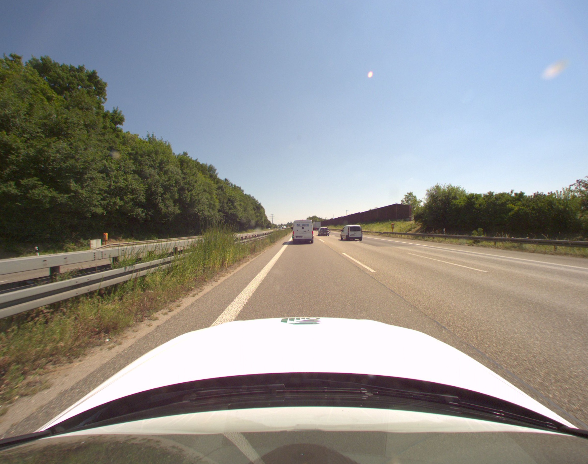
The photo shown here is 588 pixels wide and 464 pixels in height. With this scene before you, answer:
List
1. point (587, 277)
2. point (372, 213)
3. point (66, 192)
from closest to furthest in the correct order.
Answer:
1. point (587, 277)
2. point (66, 192)
3. point (372, 213)

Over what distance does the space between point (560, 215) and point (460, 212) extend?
956 cm

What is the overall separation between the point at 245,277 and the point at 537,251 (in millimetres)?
16141

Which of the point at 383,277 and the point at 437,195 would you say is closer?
the point at 383,277

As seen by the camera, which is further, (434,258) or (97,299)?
(434,258)

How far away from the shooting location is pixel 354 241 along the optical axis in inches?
990

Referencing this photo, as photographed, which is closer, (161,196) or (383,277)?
(383,277)

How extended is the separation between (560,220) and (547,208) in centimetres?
107

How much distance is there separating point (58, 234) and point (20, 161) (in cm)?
933

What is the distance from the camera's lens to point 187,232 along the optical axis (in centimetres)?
5628

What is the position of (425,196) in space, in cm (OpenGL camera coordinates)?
(1682, 449, -3039)

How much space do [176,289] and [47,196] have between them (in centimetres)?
2444

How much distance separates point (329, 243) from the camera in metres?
22.8

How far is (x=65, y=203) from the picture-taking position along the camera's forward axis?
78.9 feet

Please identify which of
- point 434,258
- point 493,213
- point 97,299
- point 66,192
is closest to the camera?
point 97,299

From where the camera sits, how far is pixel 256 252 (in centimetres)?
1508

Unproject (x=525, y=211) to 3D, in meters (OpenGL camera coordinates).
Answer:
(17.51, 1.50, -17.87)

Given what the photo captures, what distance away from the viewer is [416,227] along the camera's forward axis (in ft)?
125

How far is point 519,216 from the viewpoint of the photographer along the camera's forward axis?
60.8ft

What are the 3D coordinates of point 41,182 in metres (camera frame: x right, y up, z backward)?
(-22.59, 4.42, -21.87)

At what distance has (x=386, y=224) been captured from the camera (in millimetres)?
51736

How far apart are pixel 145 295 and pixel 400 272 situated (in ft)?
23.6

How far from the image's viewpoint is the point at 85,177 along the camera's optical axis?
2543 cm
